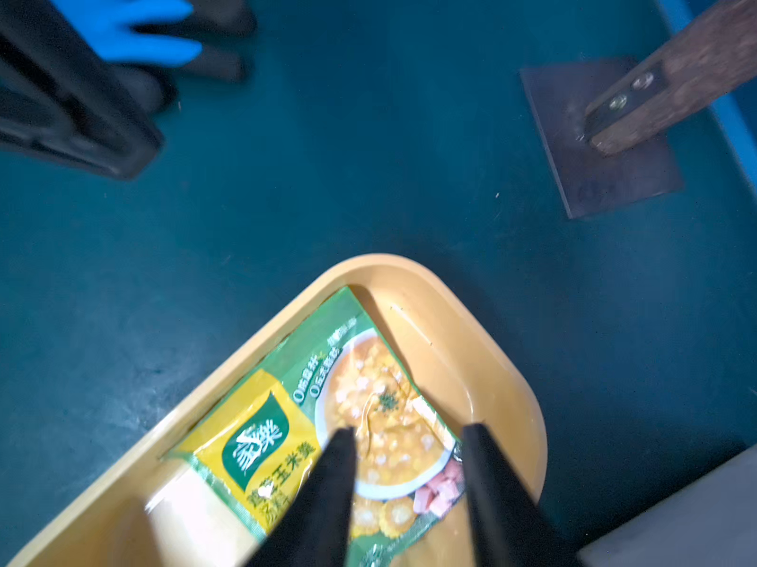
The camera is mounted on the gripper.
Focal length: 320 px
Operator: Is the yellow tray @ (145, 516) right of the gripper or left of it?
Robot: left
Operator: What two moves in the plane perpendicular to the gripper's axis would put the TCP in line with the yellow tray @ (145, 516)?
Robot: 152 millimeters to the left; 117 millimeters down
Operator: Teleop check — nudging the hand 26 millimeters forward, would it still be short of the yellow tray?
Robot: yep
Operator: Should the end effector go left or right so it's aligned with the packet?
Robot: left
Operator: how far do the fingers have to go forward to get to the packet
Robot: 88 millimeters
